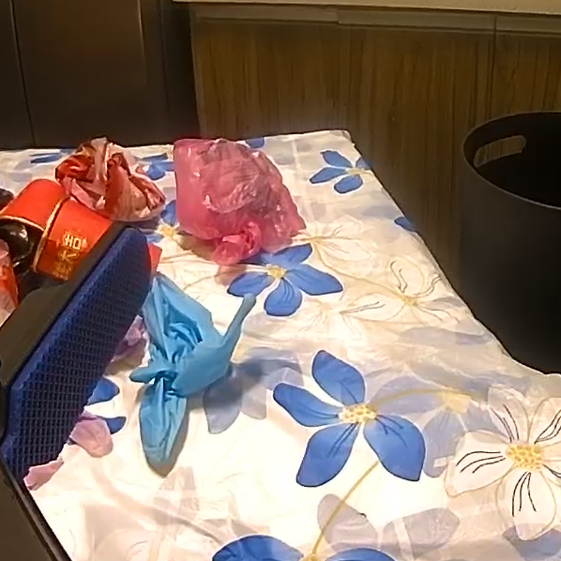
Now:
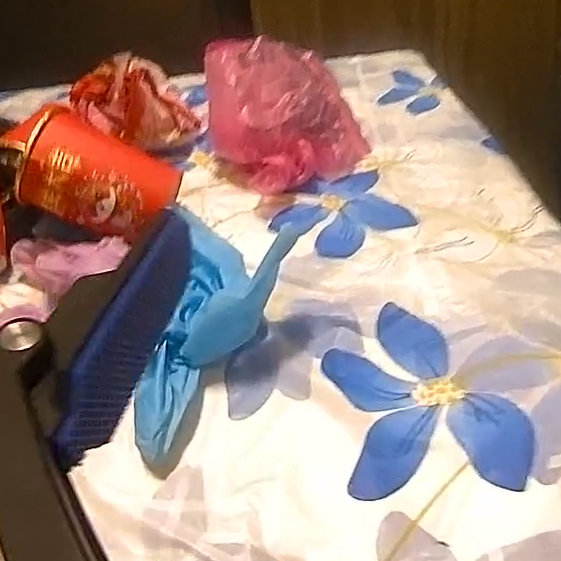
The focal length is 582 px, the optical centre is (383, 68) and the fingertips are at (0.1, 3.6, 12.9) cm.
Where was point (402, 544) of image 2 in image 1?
[335, 515]
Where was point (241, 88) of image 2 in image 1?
[204, 180]
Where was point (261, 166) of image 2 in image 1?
[220, 242]
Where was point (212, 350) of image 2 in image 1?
[195, 384]
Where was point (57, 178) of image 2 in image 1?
[69, 255]
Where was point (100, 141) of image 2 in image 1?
[86, 215]
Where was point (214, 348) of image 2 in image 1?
[197, 383]
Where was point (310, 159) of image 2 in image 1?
[257, 237]
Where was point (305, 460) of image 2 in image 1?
[265, 460]
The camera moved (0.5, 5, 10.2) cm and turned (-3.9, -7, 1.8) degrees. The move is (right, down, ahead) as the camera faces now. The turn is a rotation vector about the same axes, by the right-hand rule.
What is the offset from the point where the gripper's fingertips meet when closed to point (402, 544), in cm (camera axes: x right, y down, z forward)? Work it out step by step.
In image 1: (335, 515)
Lens distortion: too large to triangulate
Depth ≈ 16.0 cm
Right of the camera ≈ 0.7 cm
Down from the camera ≈ 17.5 cm
From the fingertips = (right, down, depth) - fingertips = (0.7, 17.5, 16.0) - (0.1, 3.6, 12.9) = (0.6, 13.9, 3.1) cm
Would closing now pinch that exact spot? no
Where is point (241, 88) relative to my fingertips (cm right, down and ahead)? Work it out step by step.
In image 1: (204, 180)
Lens distortion: too large to triangulate
Depth ≈ 37.5 cm
Right of the camera ≈ -9.3 cm
Down from the camera ≈ 1.3 cm
From the fingertips = (right, down, depth) - fingertips = (-9.3, 1.3, 37.5) - (0.1, 3.6, 12.9) = (-9.4, -2.3, 24.6) cm
Would closing now pinch that exact spot? no
